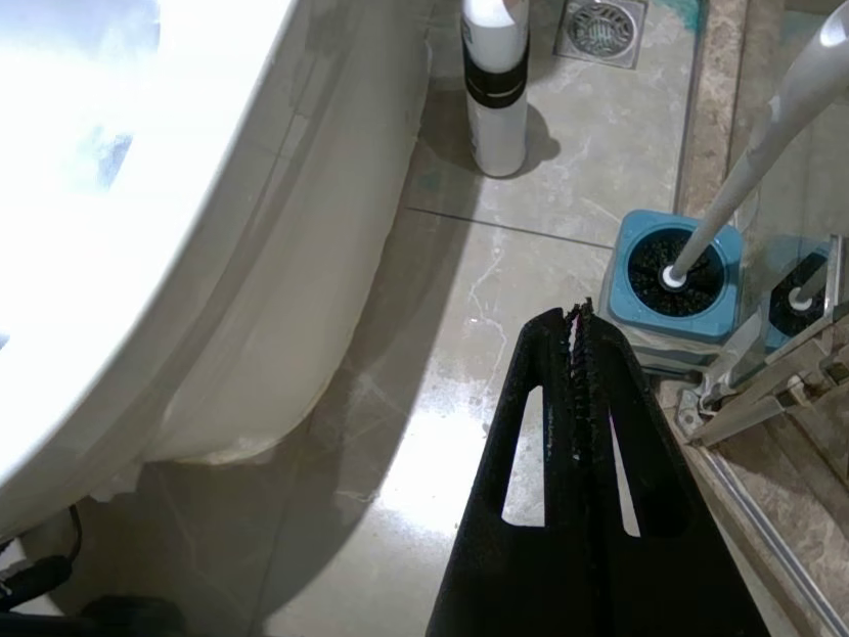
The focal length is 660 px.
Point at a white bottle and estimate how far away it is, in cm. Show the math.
Pixel: (503, 111)
Edges: (466, 86), (526, 86)
Size in pixels = 526 - 466 = 60 px
Real size ≈ 5.5 cm
Depth = focal length × real size / size in pixels = 660 × 5.5 / 60 = 60.5 cm
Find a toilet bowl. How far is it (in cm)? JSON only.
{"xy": [167, 263], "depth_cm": 29.0}
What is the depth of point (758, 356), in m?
0.465
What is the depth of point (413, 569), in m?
0.644
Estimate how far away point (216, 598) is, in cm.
64.2
